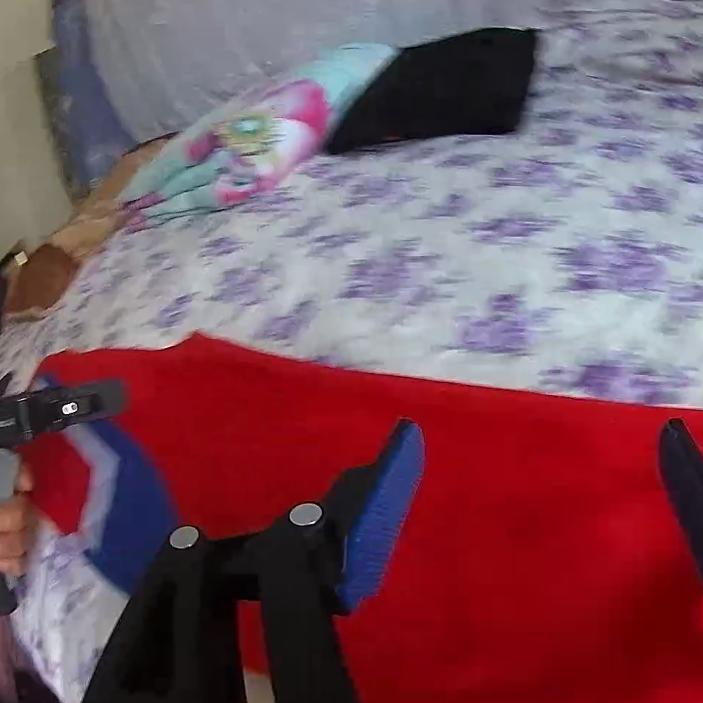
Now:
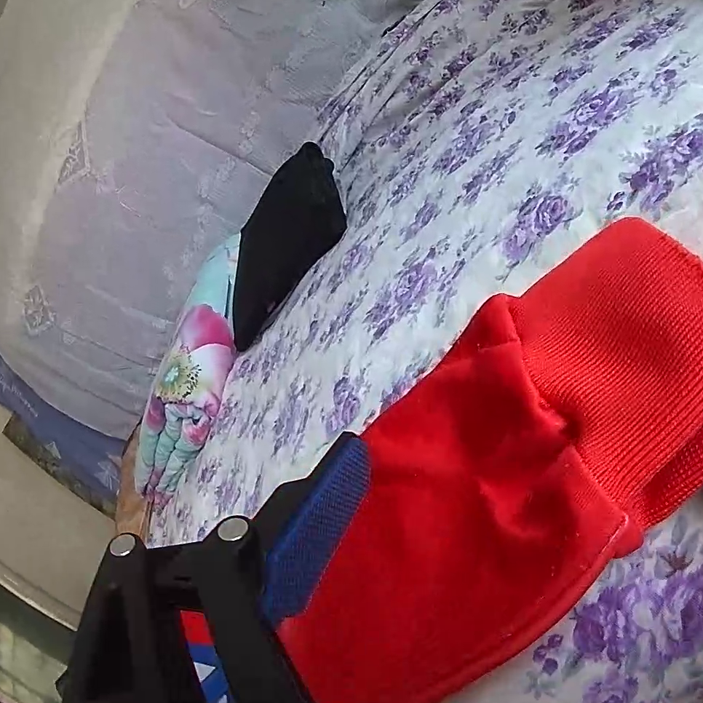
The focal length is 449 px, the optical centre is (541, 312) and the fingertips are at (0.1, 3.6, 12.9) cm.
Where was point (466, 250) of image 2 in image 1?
out of view
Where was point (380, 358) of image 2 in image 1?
[575, 315]
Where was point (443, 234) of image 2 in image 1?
[678, 242]
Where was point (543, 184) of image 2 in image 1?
out of view
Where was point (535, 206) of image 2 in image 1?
out of view
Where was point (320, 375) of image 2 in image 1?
[462, 266]
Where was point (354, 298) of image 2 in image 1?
[535, 218]
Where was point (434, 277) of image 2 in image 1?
[663, 279]
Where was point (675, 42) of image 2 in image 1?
out of view
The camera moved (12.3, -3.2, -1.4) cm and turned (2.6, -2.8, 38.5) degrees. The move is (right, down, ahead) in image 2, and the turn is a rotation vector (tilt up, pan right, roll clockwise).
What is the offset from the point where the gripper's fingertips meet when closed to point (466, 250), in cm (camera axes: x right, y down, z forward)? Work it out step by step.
In image 1: out of view, so can't triangulate
Estimated depth ≈ 25.5 cm
Right of the camera = (x − centre x) × depth ÷ focal length = (466 − 541) × 25.5 ÷ 449 = -4.3 cm
Down from the camera = (y − centre y) × depth ÷ focal length = (250 − 312) × 25.5 ÷ 449 = -3.5 cm
From the fingertips = (right, down, depth) − fingertips = (-4.3, -3.5, 25.5) − (0.1, 3.6, 12.9) = (-4.4, -7.1, 12.6) cm
Between the fingers? no
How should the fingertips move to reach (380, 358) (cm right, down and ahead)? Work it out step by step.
In image 1: (575, 315)
Lens distortion: small
Without the rotation = (575, 315) rotated by (-2.6, 2.8, -38.5) degrees = (597, 305)
Shift in x = 597 − 380 = 217 px
Pixels from centre = 597 − 541 = 56 px
Depth = (focal length × move right − pixels from centre × move ahead) ÷ shift = (449 × 12.3 − 56 × (-1.4)) ÷ 217 = (5522.7 − (-78.4)) ÷ 217 = 5601.1 ÷ 217 = 25.8 cm
Right of the camera ≈ -9.7 cm
Down from the camera ≈ 2.8 cm
From the fingertips = (right, down, depth) − fingertips = (-9.7, 2.8, 25.8) − (0.1, 3.6, 12.9) = (-9.8, -0.8, 12.9) cm
Between the fingers? no
